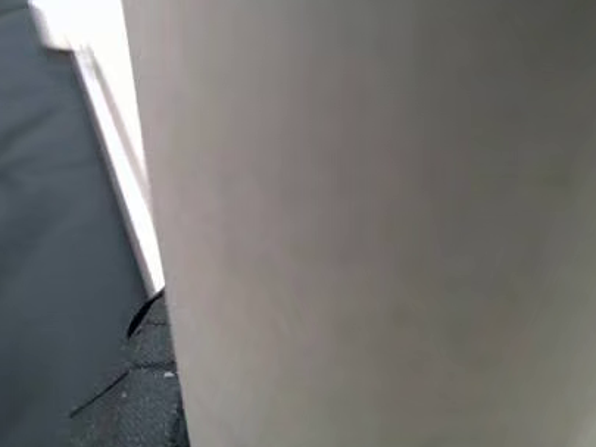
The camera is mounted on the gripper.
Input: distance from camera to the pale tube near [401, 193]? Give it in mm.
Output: 40 millimeters
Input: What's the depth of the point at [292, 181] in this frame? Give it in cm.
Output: 4 centimeters
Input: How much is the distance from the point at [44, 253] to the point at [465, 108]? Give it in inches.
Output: 9 inches
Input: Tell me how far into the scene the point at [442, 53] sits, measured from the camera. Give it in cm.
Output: 4 centimeters
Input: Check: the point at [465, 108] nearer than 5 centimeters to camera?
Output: yep
